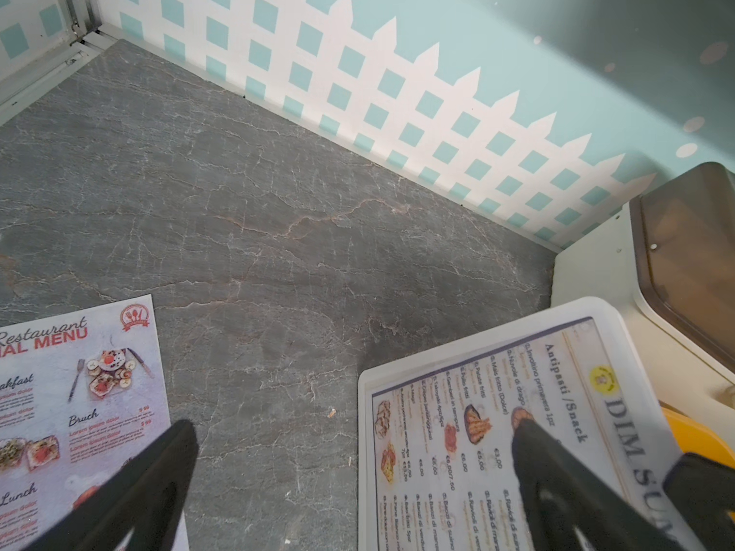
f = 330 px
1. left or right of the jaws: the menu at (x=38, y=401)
left
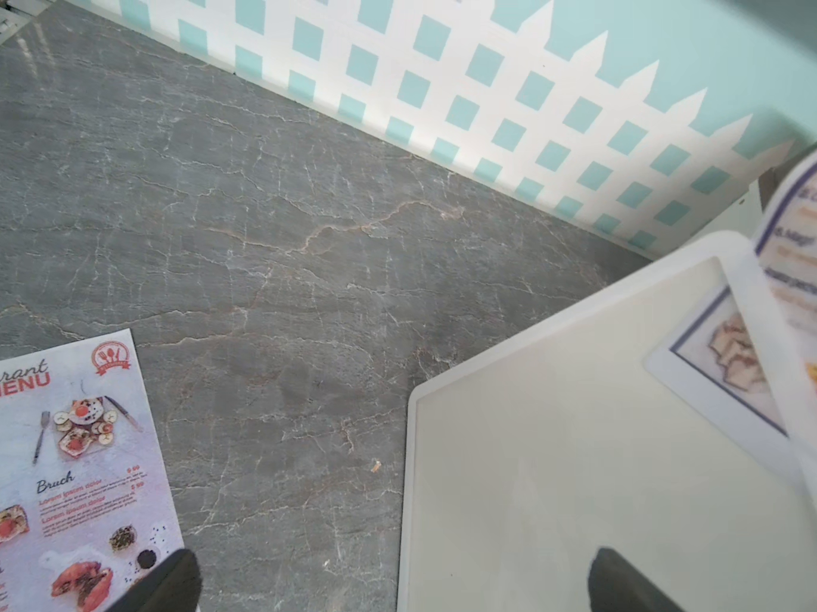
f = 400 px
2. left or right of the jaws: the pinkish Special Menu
left
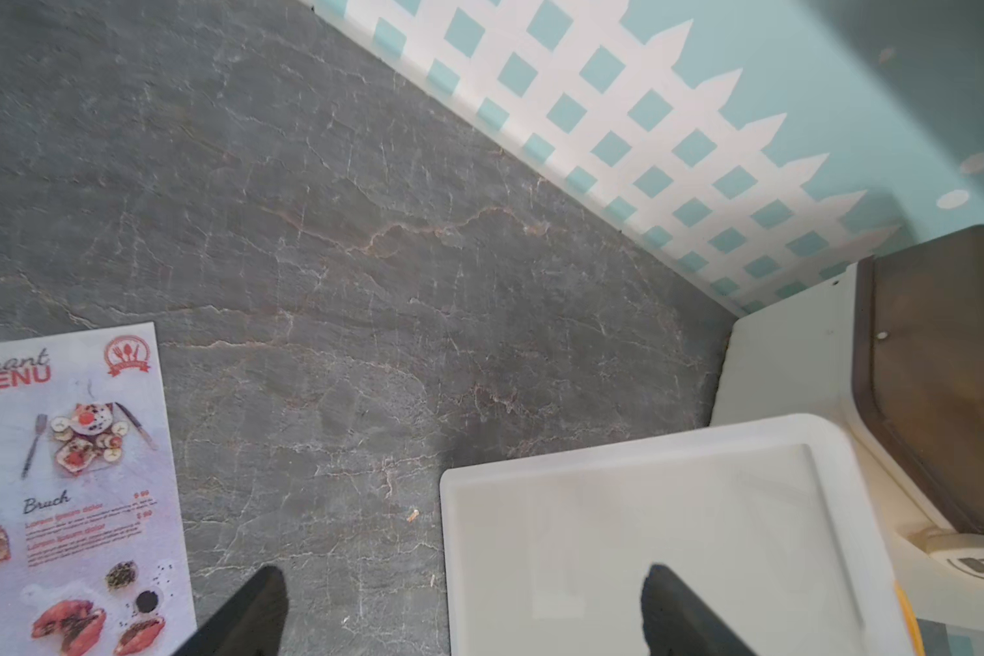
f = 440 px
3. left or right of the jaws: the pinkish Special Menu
left
